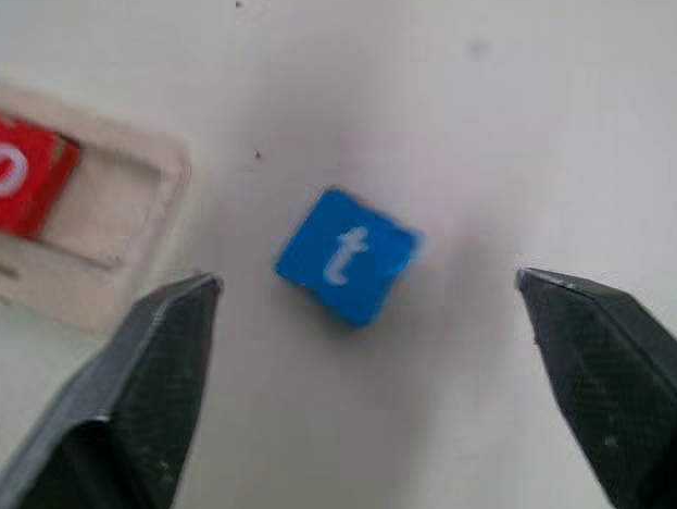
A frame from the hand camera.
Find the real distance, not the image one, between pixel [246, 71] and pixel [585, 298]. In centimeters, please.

About 11.8 cm.

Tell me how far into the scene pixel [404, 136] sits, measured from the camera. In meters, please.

About 0.134 m.

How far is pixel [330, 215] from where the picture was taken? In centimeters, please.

About 12.1 cm.

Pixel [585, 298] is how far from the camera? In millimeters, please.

About 76 mm.

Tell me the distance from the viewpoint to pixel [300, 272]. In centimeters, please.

About 11.8 cm.

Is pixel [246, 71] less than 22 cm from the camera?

Yes.

